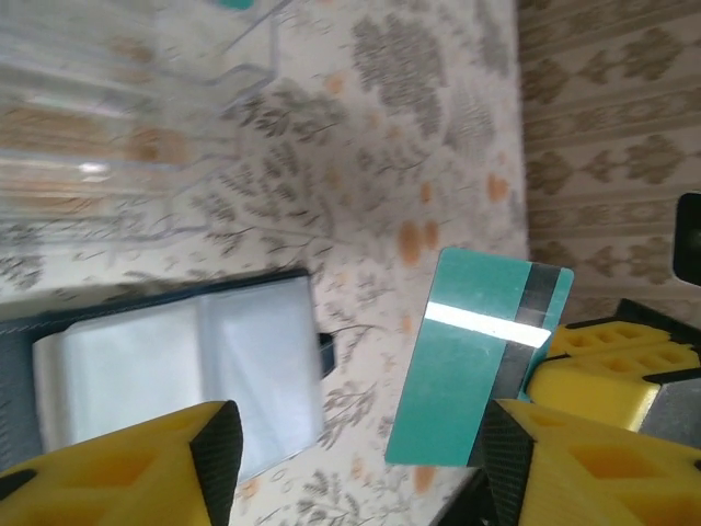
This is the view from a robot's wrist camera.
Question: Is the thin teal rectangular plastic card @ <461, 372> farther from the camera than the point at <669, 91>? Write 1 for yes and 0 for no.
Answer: 0

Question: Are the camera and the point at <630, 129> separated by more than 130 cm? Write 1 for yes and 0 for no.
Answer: 0

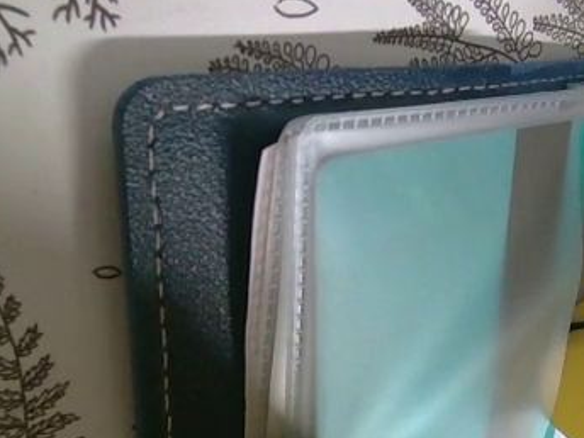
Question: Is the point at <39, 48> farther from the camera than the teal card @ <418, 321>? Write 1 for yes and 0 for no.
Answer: 0

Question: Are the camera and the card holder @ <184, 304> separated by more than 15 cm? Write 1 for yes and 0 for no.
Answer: 0

